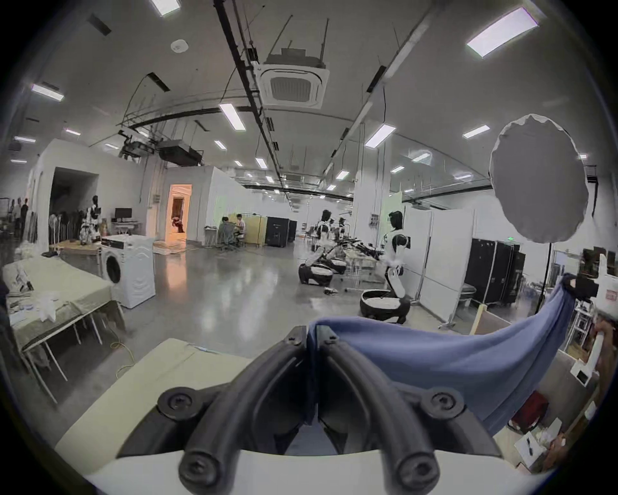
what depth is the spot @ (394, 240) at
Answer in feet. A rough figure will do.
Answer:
7 feet
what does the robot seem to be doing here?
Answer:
handling a piece of blue cloth
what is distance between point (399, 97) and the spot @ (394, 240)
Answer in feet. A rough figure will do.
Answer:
15 feet
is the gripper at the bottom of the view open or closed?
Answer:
the gripper looks closed.
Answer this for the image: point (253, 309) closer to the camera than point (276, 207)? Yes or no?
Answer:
Yes
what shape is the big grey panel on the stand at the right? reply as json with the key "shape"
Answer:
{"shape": "oval"}
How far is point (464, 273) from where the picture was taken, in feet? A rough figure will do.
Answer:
7 feet
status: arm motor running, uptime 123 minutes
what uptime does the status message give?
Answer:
123 minutes
